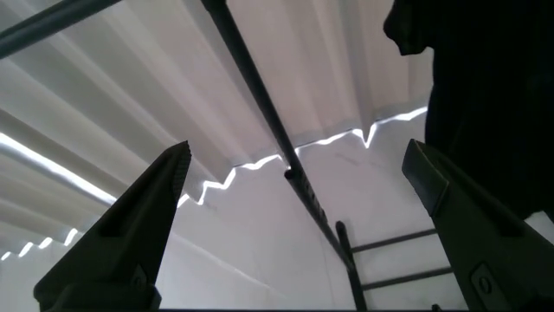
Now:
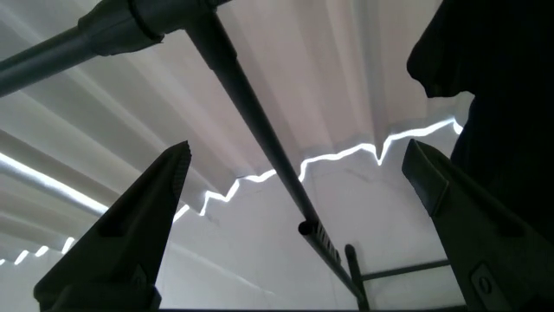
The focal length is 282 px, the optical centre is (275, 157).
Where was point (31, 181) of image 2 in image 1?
[38, 169]
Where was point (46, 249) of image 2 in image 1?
[49, 240]
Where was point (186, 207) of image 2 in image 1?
[186, 196]
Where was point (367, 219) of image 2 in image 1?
[356, 198]
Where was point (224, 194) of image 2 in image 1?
[222, 182]
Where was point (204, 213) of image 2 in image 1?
[203, 202]
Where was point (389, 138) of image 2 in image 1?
[376, 122]
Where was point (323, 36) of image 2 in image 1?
[308, 24]
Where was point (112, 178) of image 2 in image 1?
[116, 165]
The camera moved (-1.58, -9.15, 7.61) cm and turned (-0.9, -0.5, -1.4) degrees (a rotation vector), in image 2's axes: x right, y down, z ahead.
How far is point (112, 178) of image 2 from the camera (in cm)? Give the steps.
Same point in image 1: (116, 165)
Lens distortion: small
Without the rotation = (116, 165) rotated by (0.9, 0.5, 1.4) degrees = (119, 157)
Disparity in y = 157 - 178 = -21 px
Pixels from centre = 157 - 157 = 0 px
Depth = (focal length × move down - pixels from centre × move ahead) / disparity = (282 × (-9.15) - 0 × 7.61) / (-21) = (-2580.3 - 0) / (-21) = -2580.3 / (-21) = 122.9 cm
